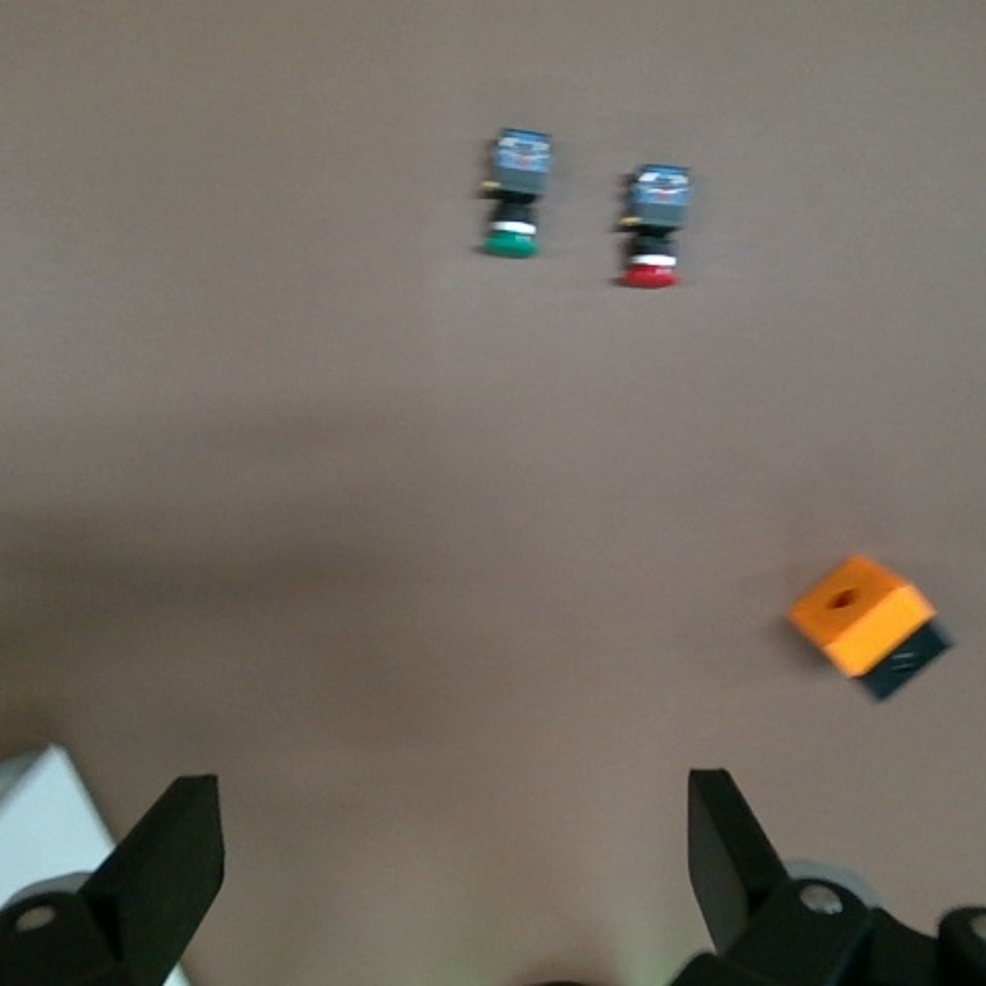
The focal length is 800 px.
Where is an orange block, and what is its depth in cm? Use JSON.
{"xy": [861, 611], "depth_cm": 58.0}
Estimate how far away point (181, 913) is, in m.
0.134
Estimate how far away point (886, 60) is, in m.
0.559
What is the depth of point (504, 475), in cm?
60.6
